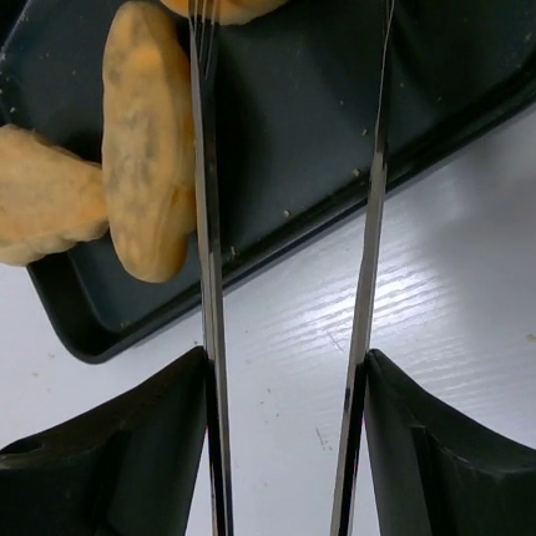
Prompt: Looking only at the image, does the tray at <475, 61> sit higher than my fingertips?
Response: Yep.

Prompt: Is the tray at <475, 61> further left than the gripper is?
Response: nope

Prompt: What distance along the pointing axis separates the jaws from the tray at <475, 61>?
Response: About 9.6 centimetres, forward only.

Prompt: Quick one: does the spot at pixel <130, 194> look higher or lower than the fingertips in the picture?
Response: In the picture, the spot at pixel <130, 194> appears higher than the fingertips.

